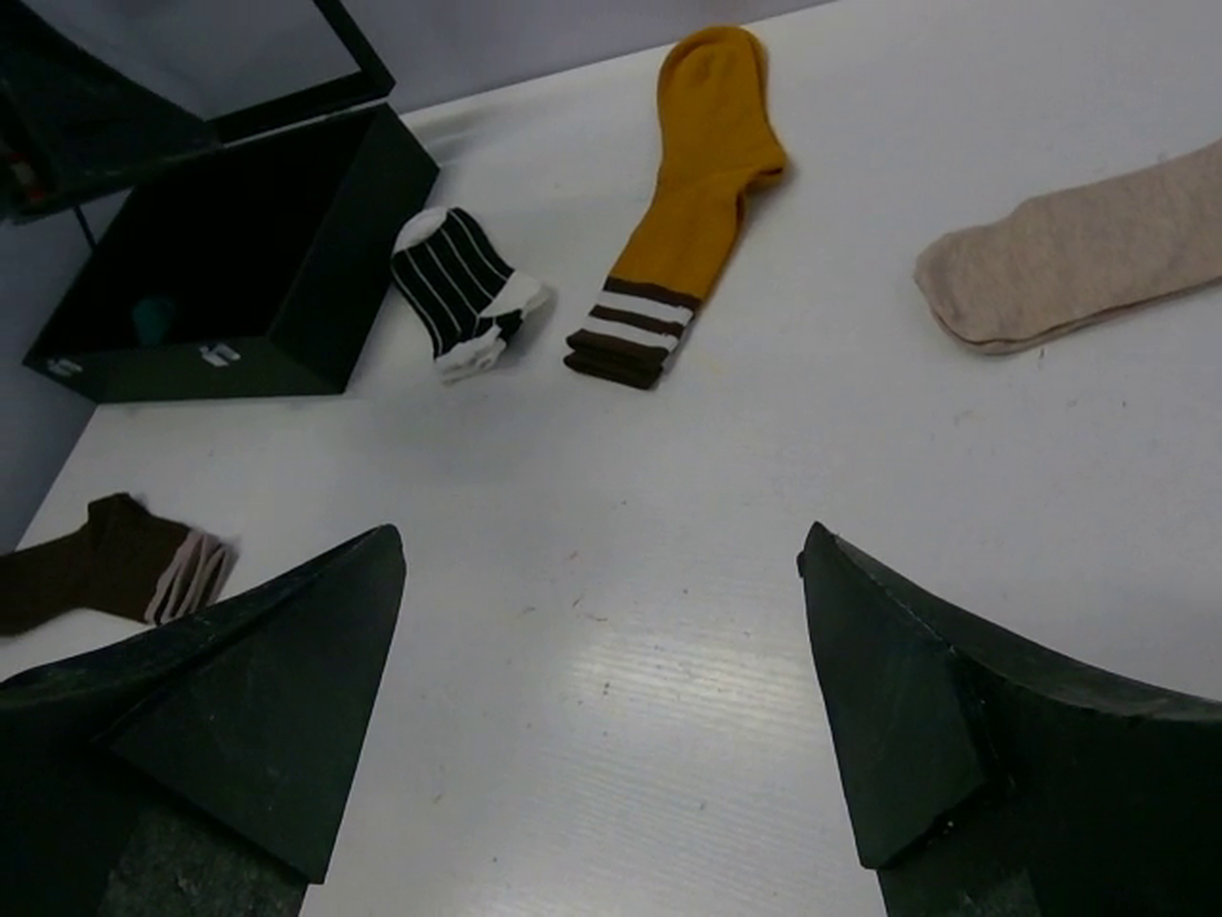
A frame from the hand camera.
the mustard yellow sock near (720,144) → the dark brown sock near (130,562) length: 55.3 cm
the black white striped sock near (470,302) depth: 55.9 cm
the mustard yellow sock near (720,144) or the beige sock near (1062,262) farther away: the mustard yellow sock
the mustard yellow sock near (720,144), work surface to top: 1.7 cm
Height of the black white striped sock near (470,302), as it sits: 2.4 cm
